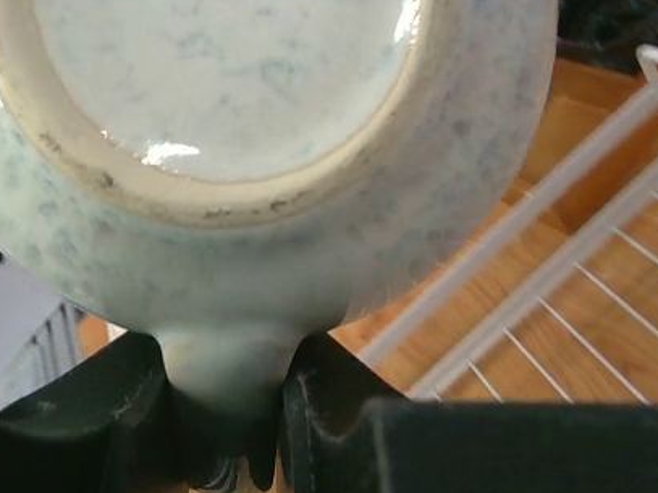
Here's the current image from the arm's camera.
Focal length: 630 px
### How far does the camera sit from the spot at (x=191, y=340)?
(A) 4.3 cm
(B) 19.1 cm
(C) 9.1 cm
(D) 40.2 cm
C

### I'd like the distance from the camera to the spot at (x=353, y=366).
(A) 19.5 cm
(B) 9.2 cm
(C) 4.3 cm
B

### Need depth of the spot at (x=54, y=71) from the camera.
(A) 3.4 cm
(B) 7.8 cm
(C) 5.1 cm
B

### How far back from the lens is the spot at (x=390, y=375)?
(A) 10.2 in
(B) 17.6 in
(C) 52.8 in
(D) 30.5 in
B

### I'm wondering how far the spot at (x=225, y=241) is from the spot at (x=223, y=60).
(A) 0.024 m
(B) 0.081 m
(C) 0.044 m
A

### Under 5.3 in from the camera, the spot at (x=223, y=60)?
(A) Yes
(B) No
A

